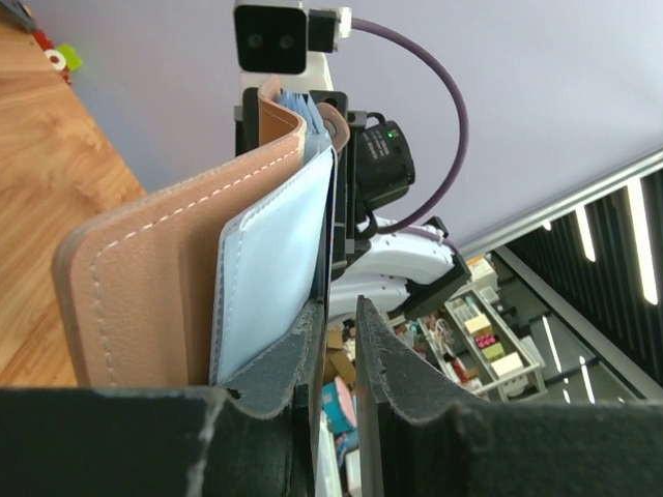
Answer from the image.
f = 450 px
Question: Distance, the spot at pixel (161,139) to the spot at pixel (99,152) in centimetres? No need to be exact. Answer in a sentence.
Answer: The distance of the spot at pixel (161,139) from the spot at pixel (99,152) is about 12 centimetres.

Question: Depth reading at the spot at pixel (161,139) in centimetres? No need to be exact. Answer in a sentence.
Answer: Seen from the camera, the spot at pixel (161,139) lies at a depth of 71 centimetres.

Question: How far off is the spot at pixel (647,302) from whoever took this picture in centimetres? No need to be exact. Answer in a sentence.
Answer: Judging by eye, the spot at pixel (647,302) is 366 centimetres from the camera.

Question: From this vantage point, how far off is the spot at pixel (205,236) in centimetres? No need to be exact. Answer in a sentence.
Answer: The spot at pixel (205,236) lies at roughly 10 centimetres from the camera.

